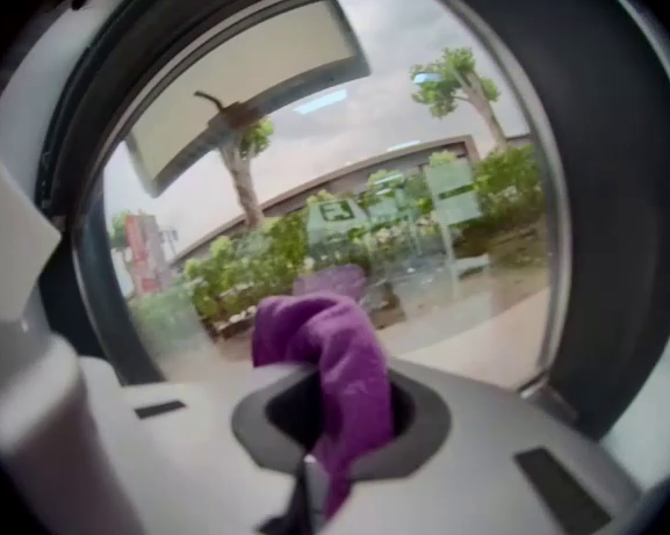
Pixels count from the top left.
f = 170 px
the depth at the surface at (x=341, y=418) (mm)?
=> Close to 61 millimetres.
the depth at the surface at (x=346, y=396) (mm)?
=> Close to 63 millimetres.
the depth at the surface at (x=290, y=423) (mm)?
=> Close to 63 millimetres.
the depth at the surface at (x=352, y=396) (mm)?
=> Close to 62 millimetres.
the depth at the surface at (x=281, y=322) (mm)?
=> Close to 100 millimetres.
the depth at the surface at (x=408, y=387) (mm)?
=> Close to 60 millimetres.
